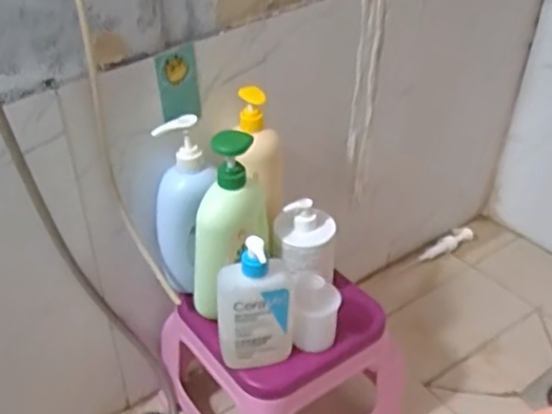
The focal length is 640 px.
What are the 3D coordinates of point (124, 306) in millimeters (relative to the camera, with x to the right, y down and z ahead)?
(-233, 154, 953)

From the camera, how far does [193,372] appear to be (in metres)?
1.147

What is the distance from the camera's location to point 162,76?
0.796 metres

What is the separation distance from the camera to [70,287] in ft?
2.896

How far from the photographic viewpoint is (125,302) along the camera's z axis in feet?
3.122

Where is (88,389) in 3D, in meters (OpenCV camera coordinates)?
(-0.308, 0.301, 1.005)

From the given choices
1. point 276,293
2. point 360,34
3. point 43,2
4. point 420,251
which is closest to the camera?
point 43,2

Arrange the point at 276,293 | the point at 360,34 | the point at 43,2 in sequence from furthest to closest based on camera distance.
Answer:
the point at 360,34 → the point at 276,293 → the point at 43,2

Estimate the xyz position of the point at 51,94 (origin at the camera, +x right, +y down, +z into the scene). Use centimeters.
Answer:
(-25.9, -13.1, 71.0)

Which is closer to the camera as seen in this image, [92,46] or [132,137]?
[92,46]

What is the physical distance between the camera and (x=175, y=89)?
2.699 feet

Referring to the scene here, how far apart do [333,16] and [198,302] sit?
1.492 ft

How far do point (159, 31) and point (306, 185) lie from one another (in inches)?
15.13

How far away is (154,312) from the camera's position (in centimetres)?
99.3

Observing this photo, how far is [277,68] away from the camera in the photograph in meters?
0.920

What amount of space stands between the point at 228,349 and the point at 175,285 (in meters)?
0.147

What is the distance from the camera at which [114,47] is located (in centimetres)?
74.4

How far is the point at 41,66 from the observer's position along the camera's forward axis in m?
0.704

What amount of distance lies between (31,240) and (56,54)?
9.59 inches

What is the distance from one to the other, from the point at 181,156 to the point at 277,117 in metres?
0.189

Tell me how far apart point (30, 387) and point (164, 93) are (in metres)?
0.497

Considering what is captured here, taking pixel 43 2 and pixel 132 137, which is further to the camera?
pixel 132 137

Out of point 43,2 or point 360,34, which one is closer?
point 43,2
